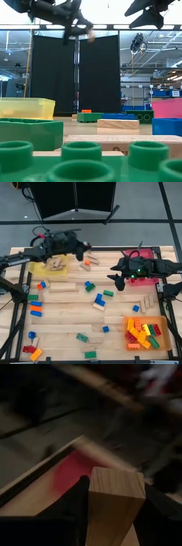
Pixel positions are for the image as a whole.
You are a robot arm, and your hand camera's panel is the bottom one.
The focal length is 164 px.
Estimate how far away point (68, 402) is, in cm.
354.4
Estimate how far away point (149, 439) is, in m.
2.986
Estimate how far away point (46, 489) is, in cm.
48.3
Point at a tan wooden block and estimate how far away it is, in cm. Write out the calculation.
Pixel: (115, 500)
Edges: (88, 506), (140, 509)
Apparent size = sqrt((140 - 88)^2 + (509 - 506)^2) = 52 px
Actual size: about 2.6 cm
Depth = focal length * actual size / apparent size = 164 * 2.6 / 52 = 8.2 cm
